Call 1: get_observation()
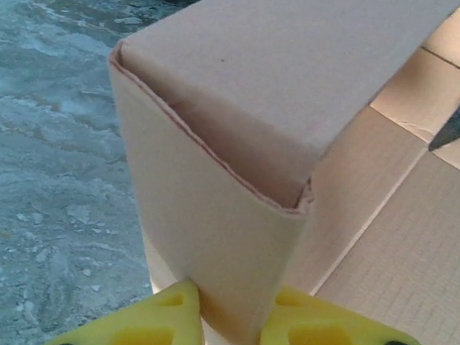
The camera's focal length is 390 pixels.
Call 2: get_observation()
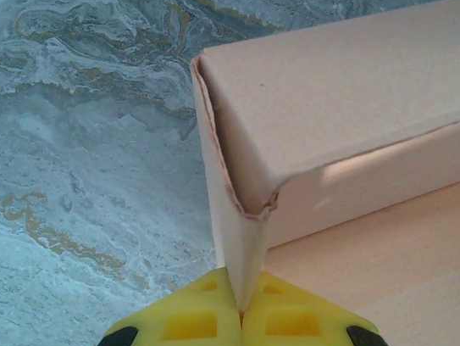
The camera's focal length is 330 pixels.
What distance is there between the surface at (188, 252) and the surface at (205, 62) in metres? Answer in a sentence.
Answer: The straight-line distance between the surface at (188, 252) and the surface at (205, 62) is 0.115 m.
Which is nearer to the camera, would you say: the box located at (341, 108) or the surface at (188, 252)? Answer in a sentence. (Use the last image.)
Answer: Of the box located at (341, 108) and the surface at (188, 252), the camera is closer to the box located at (341, 108).
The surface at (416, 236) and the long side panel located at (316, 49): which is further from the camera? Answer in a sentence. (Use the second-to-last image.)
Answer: Given the surface at (416, 236) and the long side panel located at (316, 49), the farther one from the lens is the surface at (416, 236).
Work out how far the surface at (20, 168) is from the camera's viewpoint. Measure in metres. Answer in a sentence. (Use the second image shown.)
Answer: The camera sees the surface at (20, 168) at a depth of 0.155 m.
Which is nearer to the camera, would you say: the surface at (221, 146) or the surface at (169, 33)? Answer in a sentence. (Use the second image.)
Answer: Looking at the surface at (221, 146) and the surface at (169, 33), the camera sits closer to the surface at (221, 146).
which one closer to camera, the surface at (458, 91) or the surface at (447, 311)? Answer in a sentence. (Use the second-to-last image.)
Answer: Checking the surface at (458, 91) against the surface at (447, 311), the one with less depth is the surface at (447, 311).
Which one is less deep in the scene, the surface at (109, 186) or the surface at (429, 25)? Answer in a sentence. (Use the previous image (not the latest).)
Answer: Looking at the surface at (109, 186) and the surface at (429, 25), what sits nearer the lens is the surface at (429, 25).
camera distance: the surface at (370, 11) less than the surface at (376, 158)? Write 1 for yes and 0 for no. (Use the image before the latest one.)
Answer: 1
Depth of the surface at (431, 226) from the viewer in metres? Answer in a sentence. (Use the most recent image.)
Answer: Judging by eye, the surface at (431, 226) is 0.153 m from the camera.
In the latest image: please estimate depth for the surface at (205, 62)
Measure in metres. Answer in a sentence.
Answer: From where the picture was taken, the surface at (205, 62) is about 0.067 m away.
